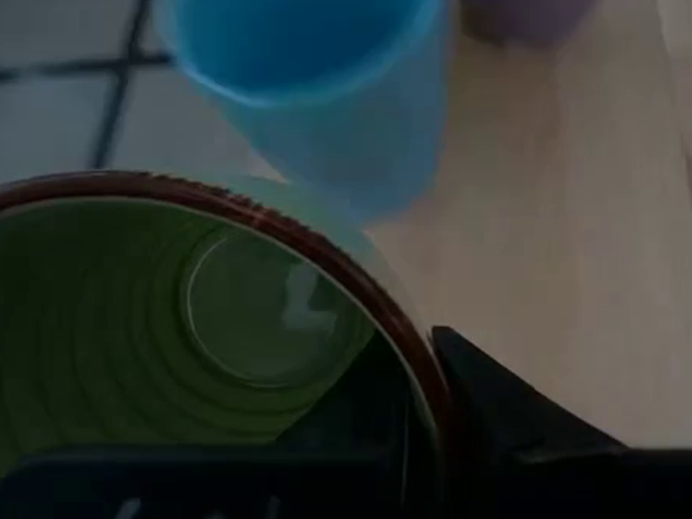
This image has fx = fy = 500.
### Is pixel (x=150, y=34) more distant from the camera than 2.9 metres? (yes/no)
no

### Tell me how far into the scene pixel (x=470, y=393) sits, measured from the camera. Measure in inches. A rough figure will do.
approximately 3 inches

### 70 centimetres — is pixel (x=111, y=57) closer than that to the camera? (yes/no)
no

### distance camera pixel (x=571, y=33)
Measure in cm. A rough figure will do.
approximately 23 centimetres

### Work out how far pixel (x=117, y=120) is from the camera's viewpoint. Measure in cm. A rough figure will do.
approximately 169 centimetres

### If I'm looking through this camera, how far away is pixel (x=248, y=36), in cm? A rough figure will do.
approximately 17 centimetres

